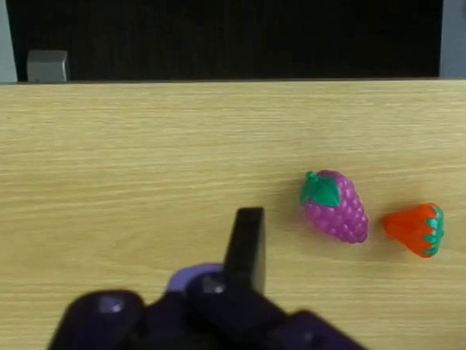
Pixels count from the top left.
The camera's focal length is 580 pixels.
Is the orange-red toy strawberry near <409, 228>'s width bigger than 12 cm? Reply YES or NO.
NO

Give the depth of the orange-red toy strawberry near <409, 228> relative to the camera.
Its depth is about 48.4 cm.

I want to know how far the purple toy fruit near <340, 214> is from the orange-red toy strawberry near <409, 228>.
Around 6.4 cm, point to point.

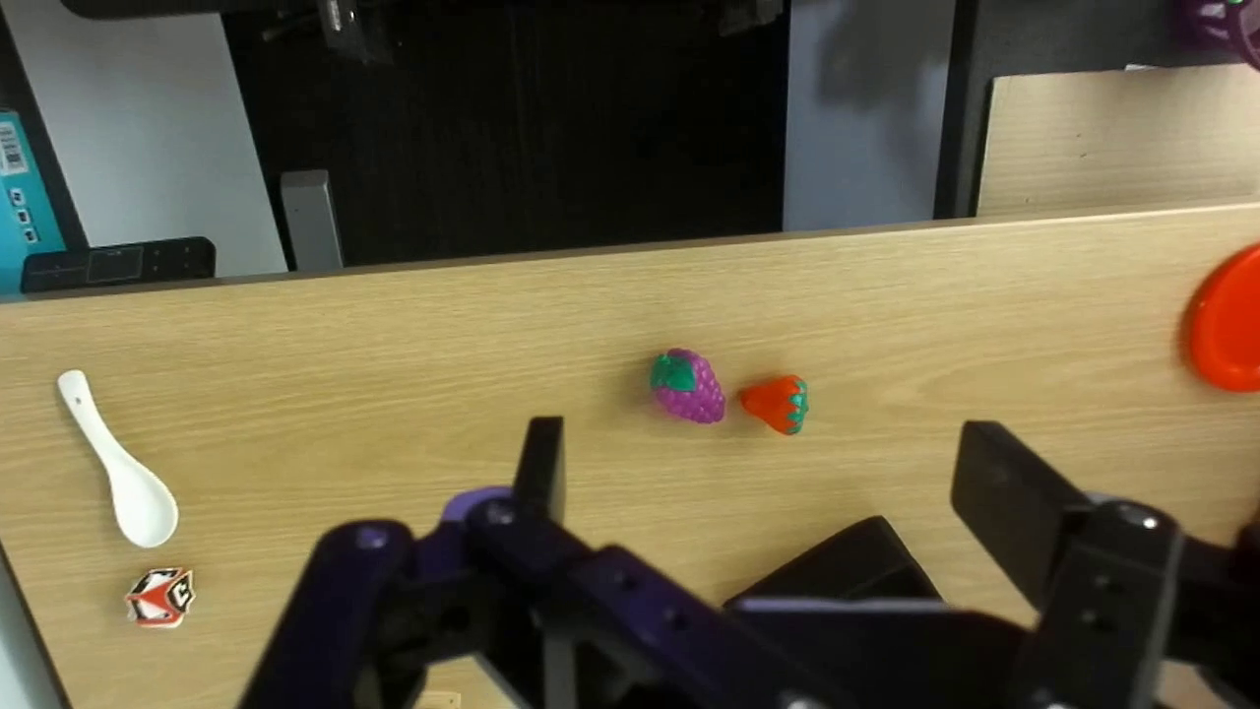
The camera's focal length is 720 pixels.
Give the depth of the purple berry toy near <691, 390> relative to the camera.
Its depth is about 52.8 cm.

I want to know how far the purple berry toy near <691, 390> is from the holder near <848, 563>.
Around 22.6 cm, point to point.

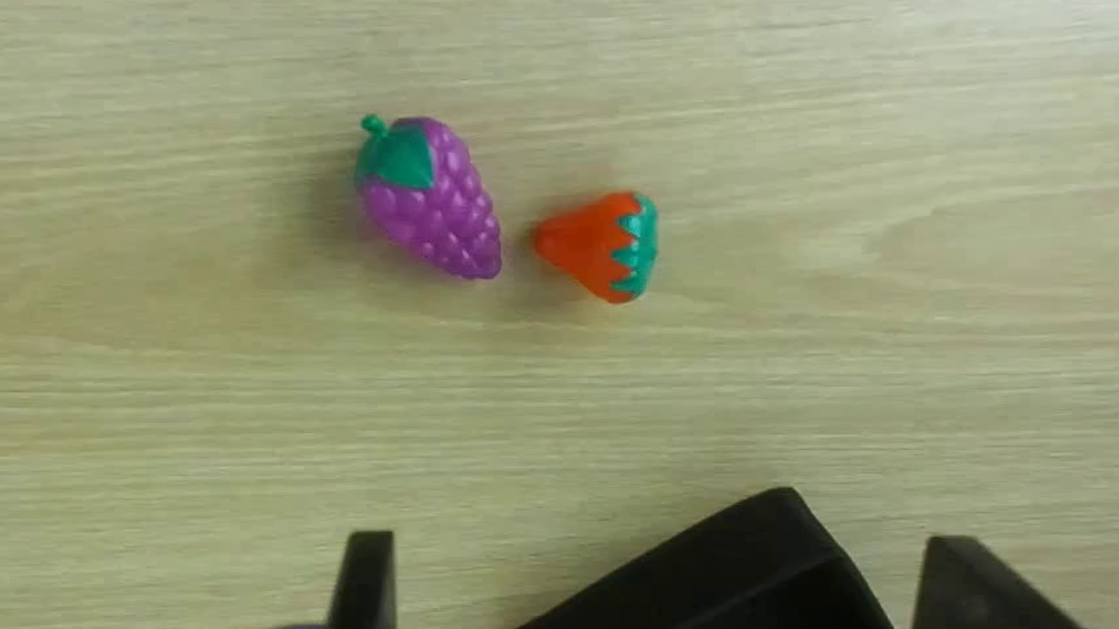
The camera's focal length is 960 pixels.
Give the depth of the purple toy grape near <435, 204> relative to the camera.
Its depth is about 36.8 cm.

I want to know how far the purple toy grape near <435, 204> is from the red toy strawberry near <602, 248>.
Around 7.0 cm, point to point.

